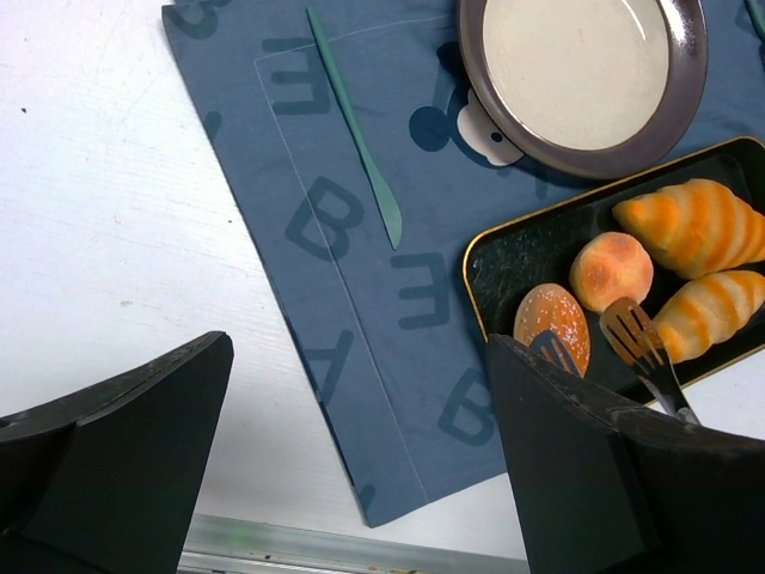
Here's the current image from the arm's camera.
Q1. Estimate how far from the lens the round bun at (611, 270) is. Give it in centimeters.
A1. Roughly 35.7 centimeters

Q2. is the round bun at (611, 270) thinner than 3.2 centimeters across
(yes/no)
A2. No

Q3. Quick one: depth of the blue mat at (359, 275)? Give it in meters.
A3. Roughly 0.352 meters

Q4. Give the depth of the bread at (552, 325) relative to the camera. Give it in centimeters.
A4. Roughly 34.4 centimeters

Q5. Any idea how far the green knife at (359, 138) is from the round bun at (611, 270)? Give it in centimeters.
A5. Roughly 21.7 centimeters

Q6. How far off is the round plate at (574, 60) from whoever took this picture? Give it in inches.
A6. Roughly 15.2 inches

